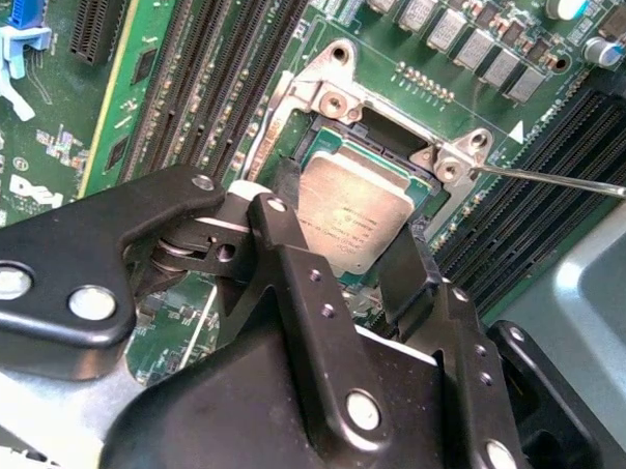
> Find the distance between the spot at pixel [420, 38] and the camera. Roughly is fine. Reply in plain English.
The z-distance from the camera to the spot at pixel [420, 38] is 0.12 m.
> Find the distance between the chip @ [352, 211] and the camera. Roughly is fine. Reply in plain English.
The z-distance from the camera to the chip @ [352, 211] is 0.15 m.
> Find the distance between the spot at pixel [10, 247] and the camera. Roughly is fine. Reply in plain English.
The z-distance from the camera to the spot at pixel [10, 247] is 0.06 m.
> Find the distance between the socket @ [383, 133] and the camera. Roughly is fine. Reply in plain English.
The z-distance from the camera to the socket @ [383, 133] is 0.14 m.
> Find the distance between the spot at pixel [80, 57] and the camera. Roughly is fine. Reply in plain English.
The z-distance from the camera to the spot at pixel [80, 57] is 0.12 m.
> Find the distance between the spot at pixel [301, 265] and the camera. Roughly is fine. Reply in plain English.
The z-distance from the camera to the spot at pixel [301, 265] is 0.08 m.
